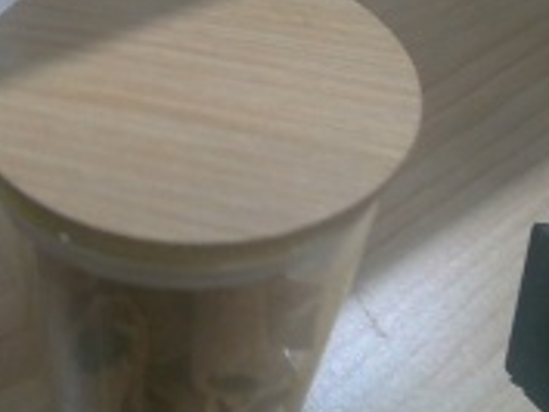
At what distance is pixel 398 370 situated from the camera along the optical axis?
15.2cm

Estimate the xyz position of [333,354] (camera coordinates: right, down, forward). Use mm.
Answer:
(12, 33, 153)

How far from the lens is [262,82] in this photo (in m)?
0.091

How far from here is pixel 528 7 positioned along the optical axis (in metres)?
0.260

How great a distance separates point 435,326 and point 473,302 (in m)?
0.012

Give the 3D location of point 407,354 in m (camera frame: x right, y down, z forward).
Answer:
(0.028, 0.032, 0.155)

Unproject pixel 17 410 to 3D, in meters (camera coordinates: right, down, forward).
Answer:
(-0.054, 0.043, 0.134)

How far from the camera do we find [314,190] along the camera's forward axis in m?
0.080

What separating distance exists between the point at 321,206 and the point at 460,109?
5.88 inches

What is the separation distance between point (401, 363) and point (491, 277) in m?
0.035

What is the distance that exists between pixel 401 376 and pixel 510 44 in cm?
13.8

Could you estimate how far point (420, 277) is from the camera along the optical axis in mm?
170

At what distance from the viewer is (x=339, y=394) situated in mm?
146

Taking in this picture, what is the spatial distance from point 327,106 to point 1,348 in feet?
0.320

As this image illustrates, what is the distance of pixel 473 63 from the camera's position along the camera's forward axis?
0.234 meters

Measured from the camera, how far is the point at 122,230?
7.3 centimetres

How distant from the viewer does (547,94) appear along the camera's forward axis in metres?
0.225
